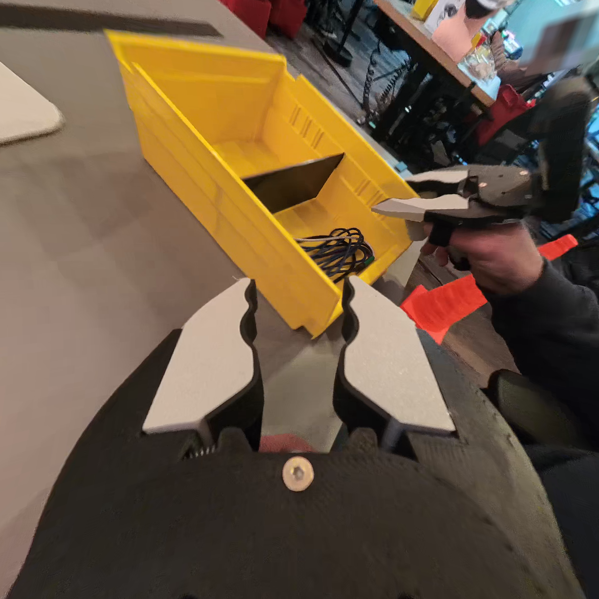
From where the camera sits, does the surface at [514, 154] lie nearer than the black divider at [291, 191]? -> nope
Work out how far the surface at [581, 313] is from the camera's viewpoint. Use cm. -> 27 centimeters
Farther one, the yellow bin at [227, 194] or the surface at [55, 26]? -> the surface at [55, 26]
